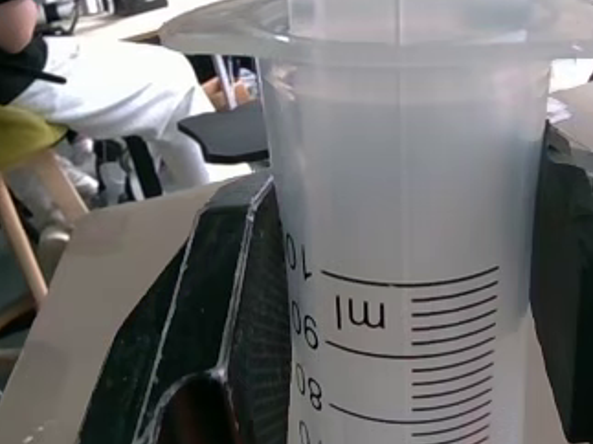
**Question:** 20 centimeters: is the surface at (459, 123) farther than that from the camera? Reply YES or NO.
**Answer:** NO

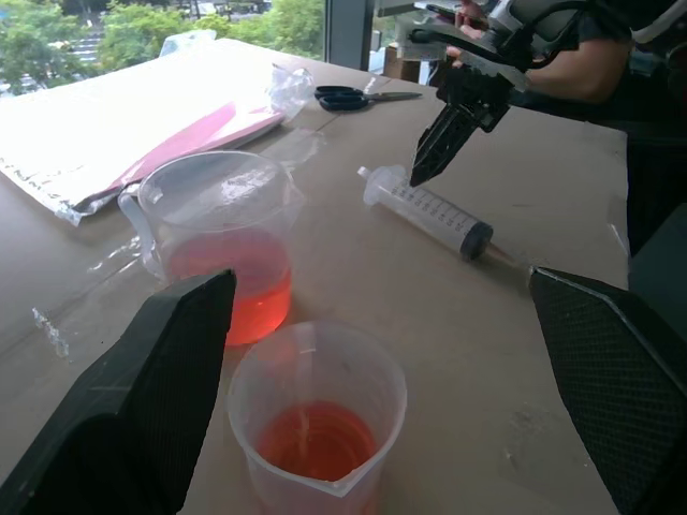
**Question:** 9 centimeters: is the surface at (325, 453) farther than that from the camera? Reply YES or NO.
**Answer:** YES

